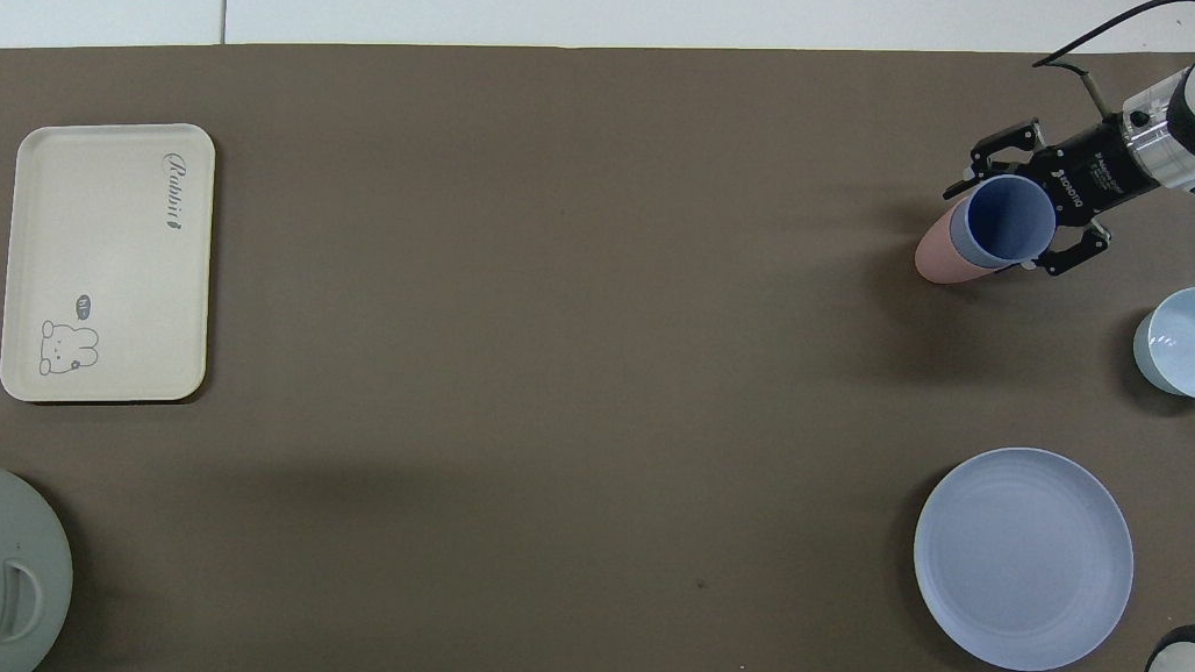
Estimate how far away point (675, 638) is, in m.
0.832
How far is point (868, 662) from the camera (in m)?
0.823
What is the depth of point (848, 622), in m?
0.836
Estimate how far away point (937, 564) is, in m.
0.830
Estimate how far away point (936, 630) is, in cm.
82.2
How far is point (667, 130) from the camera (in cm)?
88.9
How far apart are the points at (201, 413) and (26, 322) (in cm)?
21.8
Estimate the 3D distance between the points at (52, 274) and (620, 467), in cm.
65.4
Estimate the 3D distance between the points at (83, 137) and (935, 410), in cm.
98.0
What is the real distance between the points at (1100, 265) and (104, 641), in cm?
113.5
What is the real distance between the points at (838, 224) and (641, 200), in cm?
22.0
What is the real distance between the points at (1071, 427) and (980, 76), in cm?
40.1
